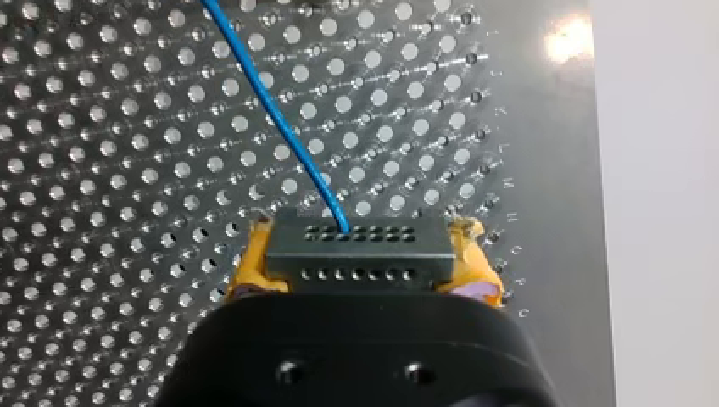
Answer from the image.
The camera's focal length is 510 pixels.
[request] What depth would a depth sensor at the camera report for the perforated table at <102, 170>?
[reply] ~31.3 centimeters
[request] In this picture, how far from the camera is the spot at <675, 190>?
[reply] ~32.6 centimeters
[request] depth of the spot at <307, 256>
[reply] ~11.2 centimeters
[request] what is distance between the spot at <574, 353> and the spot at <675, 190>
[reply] ~12.3 centimeters
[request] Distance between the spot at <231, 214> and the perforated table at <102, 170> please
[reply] ~8.1 centimeters
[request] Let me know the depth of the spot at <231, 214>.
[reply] ~32.0 centimeters
